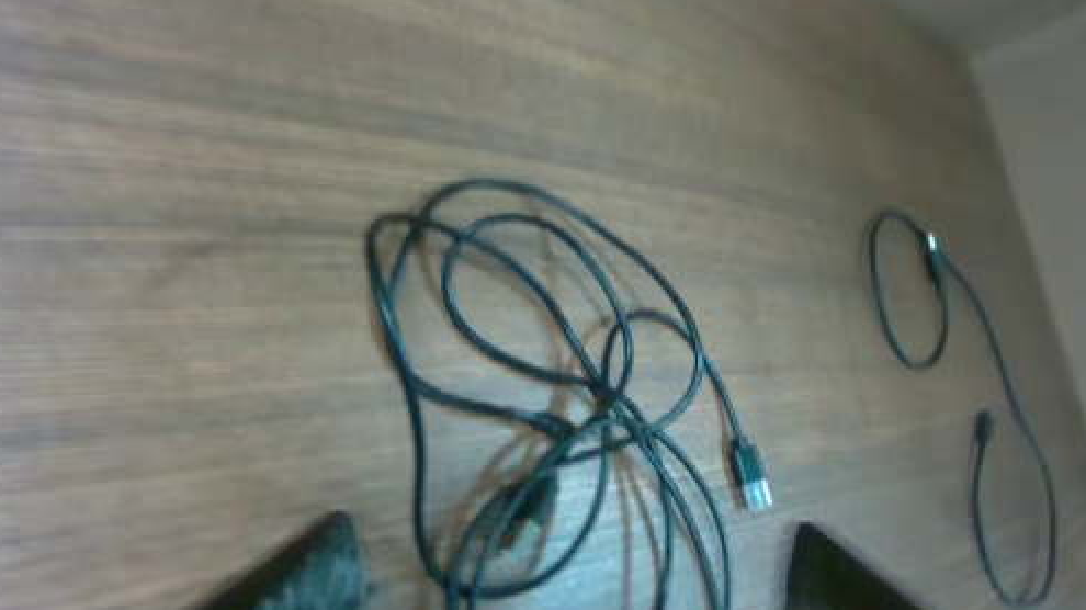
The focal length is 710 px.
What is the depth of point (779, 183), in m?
0.456
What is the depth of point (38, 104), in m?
0.195
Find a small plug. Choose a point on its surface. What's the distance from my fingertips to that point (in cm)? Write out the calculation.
Where the fingertips would meet: at (575, 551), depth ≈ 9.5 cm
Small plug: at (749, 475), depth ≈ 34.4 cm
Forward = object depth - fingertip depth = 34.4 - 9.5 = 24.9 cm
Right of the fingertips ≈ 8.1 cm
Down from the fingertips ≈ 5.1 cm
Distance = √(forward² + right² + down²) = √(24.9² + 8.1² + 5.1²) = 26.7 cm
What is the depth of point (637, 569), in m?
0.290
